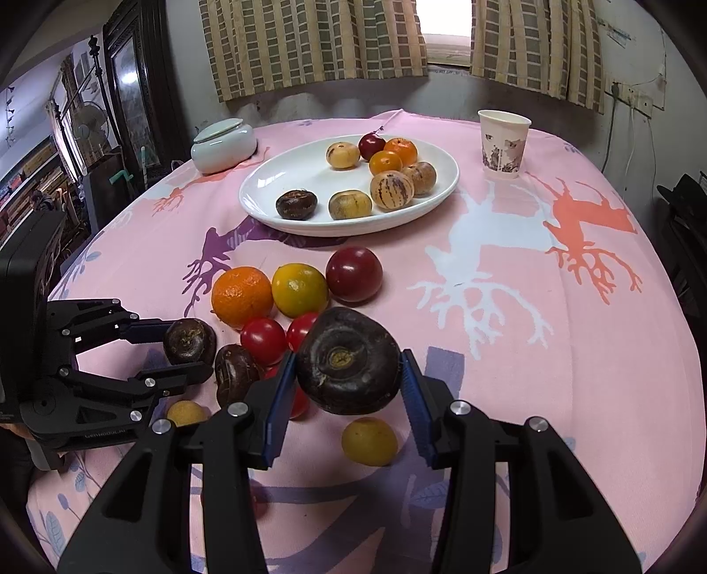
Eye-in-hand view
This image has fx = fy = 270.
The z-distance from the camera to point (x=442, y=510) is 96 millimeters.
The range from the camera to point (x=381, y=336) is 114 millimeters.
Point (x=442, y=510) and point (x=170, y=361) are 196 millimeters apart.
